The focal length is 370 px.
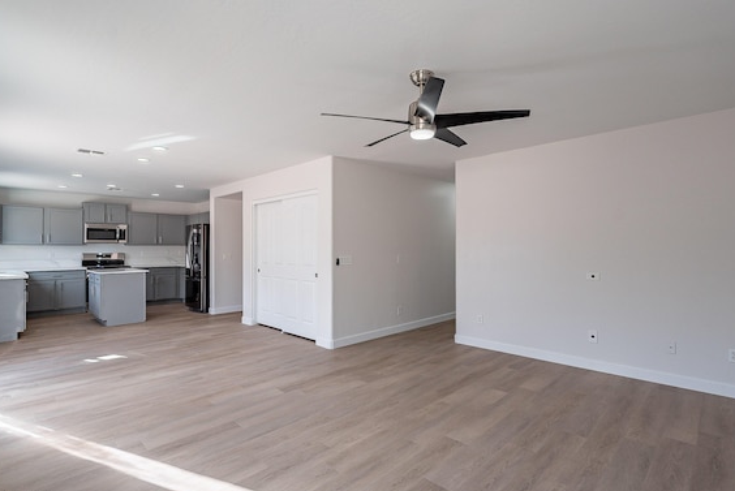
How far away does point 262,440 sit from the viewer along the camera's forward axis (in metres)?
2.59

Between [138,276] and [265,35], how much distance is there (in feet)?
19.6

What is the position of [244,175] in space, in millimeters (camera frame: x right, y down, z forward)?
(-2008, -1151, 6159)

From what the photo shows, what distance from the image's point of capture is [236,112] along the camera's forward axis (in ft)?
10.9

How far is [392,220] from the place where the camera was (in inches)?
224

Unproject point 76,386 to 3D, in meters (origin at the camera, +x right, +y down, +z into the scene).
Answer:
(-2.78, 1.34, 3.63)

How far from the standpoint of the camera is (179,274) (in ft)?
29.7

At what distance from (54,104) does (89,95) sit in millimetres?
449

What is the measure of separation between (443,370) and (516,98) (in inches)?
108

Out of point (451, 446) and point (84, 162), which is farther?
point (84, 162)

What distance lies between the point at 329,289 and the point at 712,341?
397 cm

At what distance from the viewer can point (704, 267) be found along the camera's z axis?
3.33 metres

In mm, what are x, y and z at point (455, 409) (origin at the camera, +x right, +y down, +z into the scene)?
(724, 1347, 3032)

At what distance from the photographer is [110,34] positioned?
6.96ft

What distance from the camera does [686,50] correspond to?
221 cm

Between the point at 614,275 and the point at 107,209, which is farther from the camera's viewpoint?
the point at 107,209

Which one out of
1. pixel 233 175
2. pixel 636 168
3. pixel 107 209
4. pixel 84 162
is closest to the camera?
pixel 636 168

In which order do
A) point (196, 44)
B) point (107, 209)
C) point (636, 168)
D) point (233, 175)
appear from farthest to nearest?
point (107, 209)
point (233, 175)
point (636, 168)
point (196, 44)

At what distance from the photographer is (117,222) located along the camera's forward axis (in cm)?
845

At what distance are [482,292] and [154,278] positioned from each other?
7.45m

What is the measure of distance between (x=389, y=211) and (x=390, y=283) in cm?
108

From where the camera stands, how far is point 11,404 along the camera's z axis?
10.6ft

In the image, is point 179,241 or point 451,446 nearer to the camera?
point 451,446
